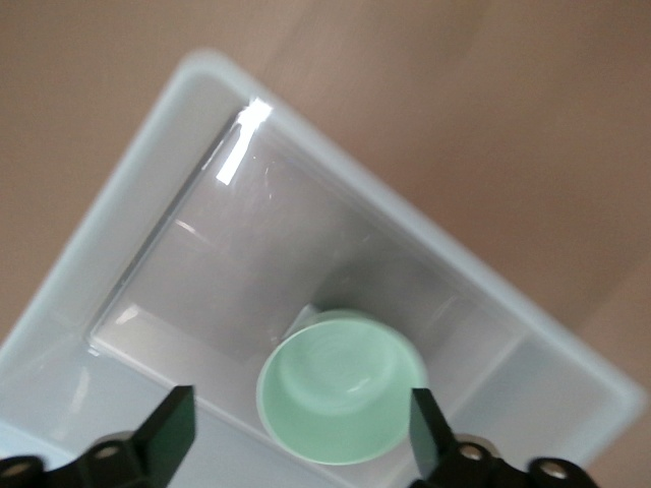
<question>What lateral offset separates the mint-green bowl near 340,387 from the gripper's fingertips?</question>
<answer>Right: 2.0 centimetres</answer>
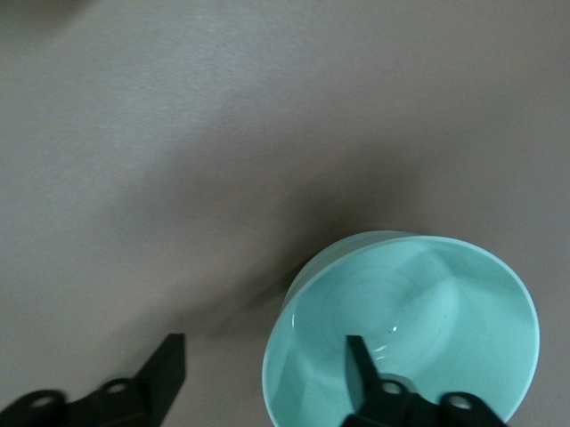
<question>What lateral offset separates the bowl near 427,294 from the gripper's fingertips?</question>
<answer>Right: 8.6 centimetres</answer>
